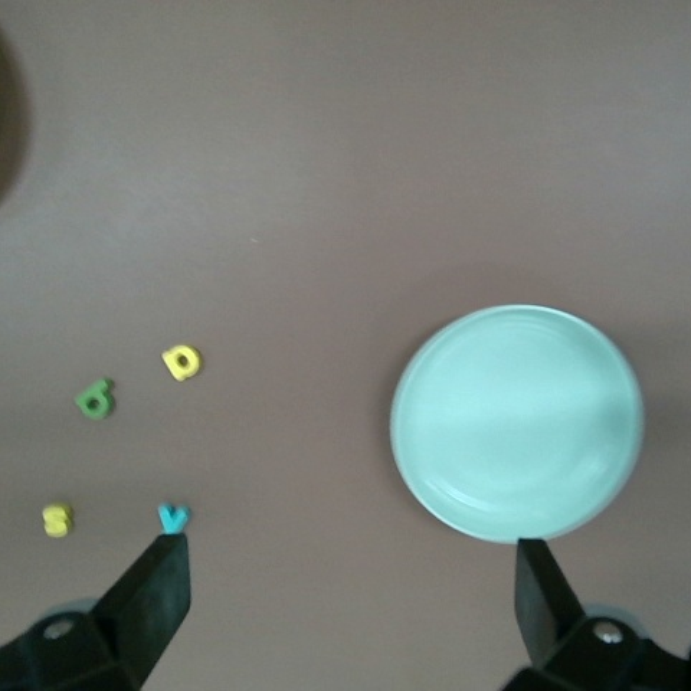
Prompt: Can you tell how far the blue plate is from the camera? Give it in centimeters.
Response: 46.8 cm

Prompt: Does the blue plate surpass 13 cm in width? Reply YES or NO.
Response: YES

